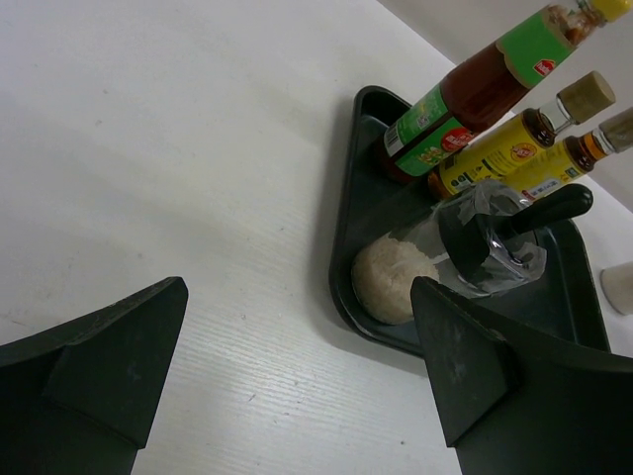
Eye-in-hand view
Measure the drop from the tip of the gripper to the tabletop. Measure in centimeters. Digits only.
9
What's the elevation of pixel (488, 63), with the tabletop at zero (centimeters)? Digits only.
12
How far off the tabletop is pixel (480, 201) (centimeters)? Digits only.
11
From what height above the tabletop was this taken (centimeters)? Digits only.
22
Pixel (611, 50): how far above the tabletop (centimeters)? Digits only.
12
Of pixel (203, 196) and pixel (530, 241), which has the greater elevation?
pixel (530, 241)
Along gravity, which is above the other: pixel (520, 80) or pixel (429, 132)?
pixel (520, 80)
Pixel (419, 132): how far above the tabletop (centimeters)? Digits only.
5
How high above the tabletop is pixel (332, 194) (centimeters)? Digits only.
0
